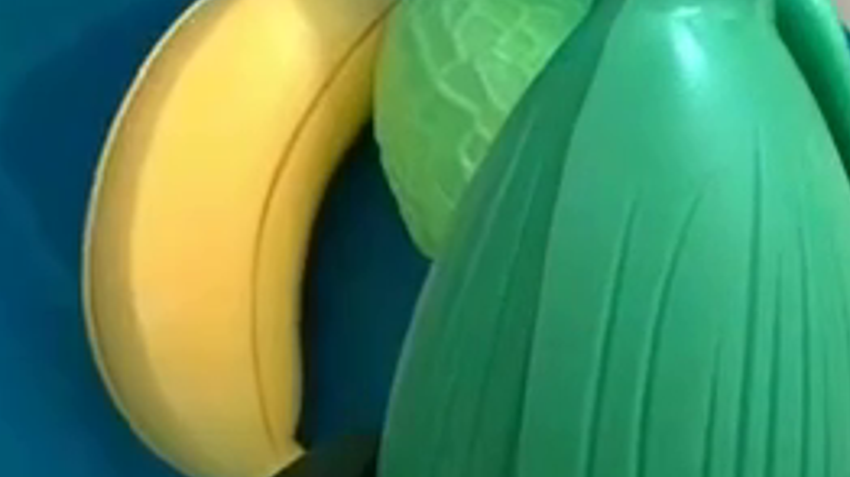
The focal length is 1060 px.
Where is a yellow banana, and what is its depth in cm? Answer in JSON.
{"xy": [244, 111], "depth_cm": 16.3}
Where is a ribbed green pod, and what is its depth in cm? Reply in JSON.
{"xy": [643, 452], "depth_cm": 8.3}
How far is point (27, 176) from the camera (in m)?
0.20
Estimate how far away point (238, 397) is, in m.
0.16
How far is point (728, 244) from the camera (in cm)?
8.5
